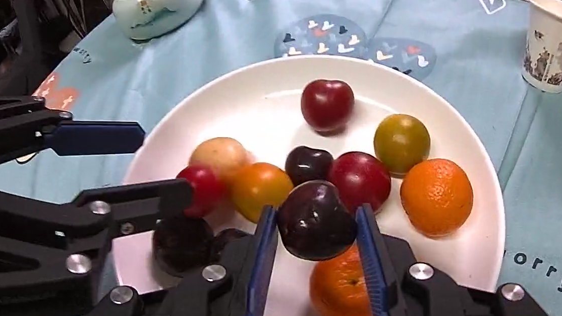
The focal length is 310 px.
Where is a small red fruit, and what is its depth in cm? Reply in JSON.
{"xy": [208, 189], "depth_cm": 17.0}
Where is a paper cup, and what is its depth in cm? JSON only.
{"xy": [558, 25], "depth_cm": 19.6}
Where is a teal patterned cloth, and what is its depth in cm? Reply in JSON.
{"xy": [555, 150], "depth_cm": 20.5}
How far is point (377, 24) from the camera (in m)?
0.326
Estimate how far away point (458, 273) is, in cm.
15.6
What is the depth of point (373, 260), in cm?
8.4
